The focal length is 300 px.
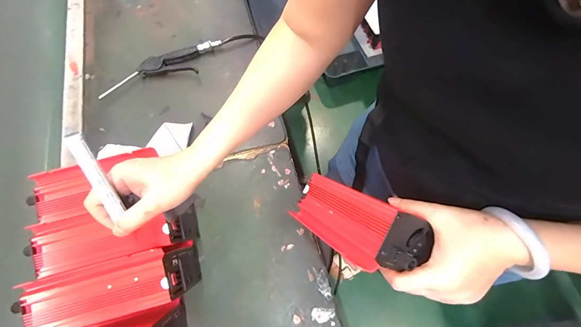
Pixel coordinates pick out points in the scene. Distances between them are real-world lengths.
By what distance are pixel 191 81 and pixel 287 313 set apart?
49.1 cm

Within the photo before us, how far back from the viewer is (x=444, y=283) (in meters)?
0.291

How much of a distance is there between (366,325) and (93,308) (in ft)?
3.262

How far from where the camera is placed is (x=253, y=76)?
375 millimetres

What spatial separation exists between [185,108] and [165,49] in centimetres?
16.5

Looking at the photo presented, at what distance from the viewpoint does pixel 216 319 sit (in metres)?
0.473

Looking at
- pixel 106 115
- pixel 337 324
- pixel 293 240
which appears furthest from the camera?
pixel 106 115

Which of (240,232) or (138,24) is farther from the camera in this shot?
(138,24)

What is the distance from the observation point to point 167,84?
64.5cm

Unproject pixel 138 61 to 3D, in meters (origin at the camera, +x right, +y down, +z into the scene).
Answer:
(-0.331, -0.222, 0.658)

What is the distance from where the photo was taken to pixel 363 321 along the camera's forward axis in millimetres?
1110

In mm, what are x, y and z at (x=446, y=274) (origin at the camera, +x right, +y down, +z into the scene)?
(150, 106, 291)

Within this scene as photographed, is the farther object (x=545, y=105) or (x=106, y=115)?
(x=106, y=115)

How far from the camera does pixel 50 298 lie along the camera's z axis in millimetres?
357

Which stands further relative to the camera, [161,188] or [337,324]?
[337,324]

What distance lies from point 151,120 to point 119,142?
76mm

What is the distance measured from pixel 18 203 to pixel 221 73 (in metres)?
0.712

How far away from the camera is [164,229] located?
1.269 ft

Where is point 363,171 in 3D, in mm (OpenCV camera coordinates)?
(124, 14, 515)

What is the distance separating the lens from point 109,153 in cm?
57.4

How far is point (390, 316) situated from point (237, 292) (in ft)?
2.828

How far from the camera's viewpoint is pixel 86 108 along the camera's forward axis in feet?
2.040

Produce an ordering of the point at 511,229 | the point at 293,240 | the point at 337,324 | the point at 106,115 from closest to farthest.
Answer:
1. the point at 511,229
2. the point at 337,324
3. the point at 293,240
4. the point at 106,115
